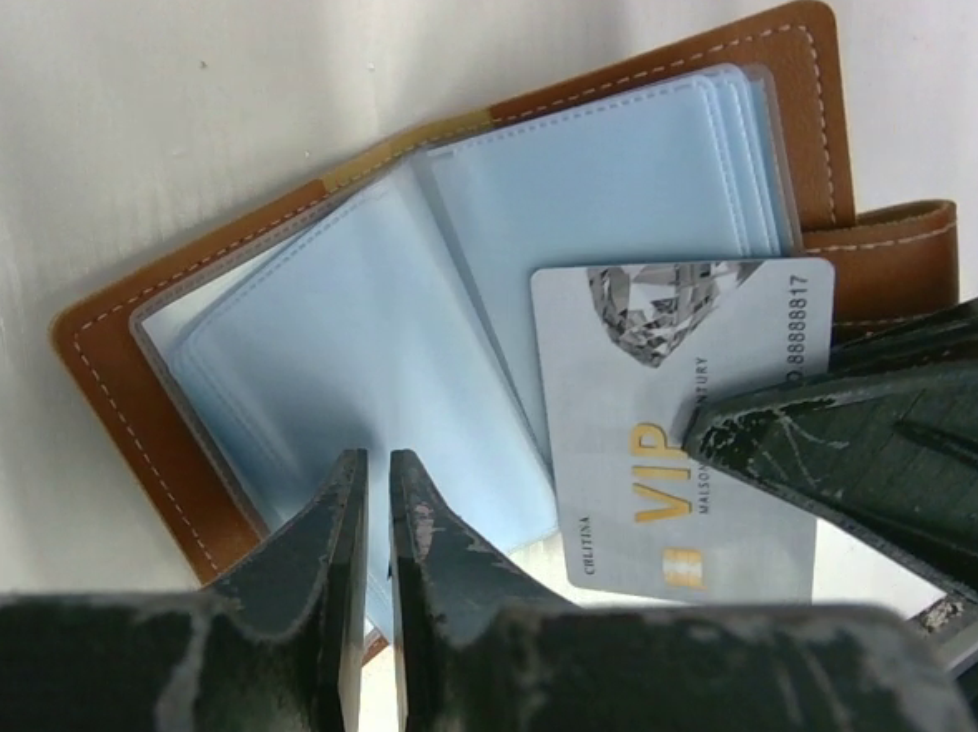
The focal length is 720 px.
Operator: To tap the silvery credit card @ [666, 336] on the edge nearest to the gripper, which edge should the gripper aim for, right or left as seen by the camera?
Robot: left
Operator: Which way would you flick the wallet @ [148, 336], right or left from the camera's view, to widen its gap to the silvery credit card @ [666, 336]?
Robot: left
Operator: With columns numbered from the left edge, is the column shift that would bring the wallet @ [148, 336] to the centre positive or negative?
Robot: positive
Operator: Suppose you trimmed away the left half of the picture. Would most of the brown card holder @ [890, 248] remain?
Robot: yes
